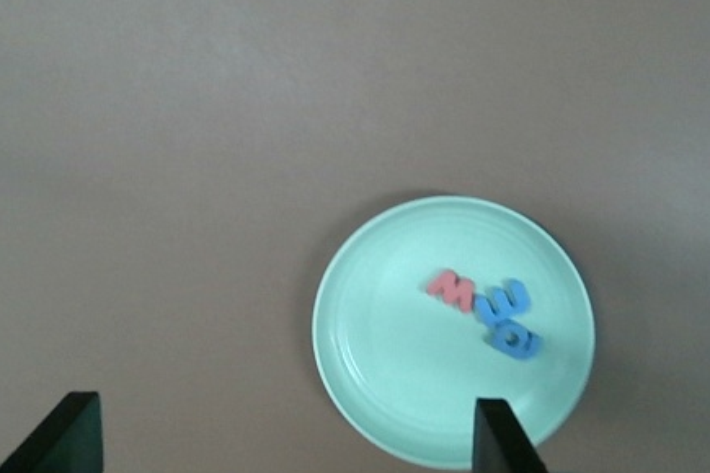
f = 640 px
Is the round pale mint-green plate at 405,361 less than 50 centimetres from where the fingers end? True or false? True
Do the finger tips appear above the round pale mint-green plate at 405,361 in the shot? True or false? False
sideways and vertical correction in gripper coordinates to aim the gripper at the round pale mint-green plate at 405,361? 6.8 centimetres right, then 9.5 centimetres down
